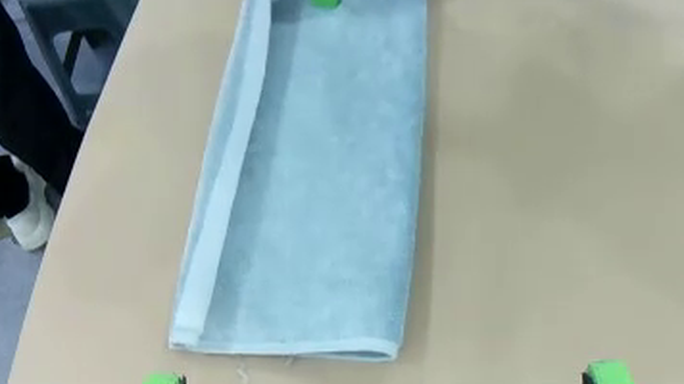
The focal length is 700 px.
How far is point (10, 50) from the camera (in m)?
0.990
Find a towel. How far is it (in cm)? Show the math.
Pixel: (304, 212)
Opposite edges: (207, 140), (419, 168)
Apparent span = sqrt((419 - 207)^2 + (168 - 140)^2) = 214 px
Physical span: about 16.1 cm
Depth = focal length * physical span / apparent span = 700 * 16.1 / 214 = 52.7 cm
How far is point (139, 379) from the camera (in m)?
0.436
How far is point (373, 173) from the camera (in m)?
0.493
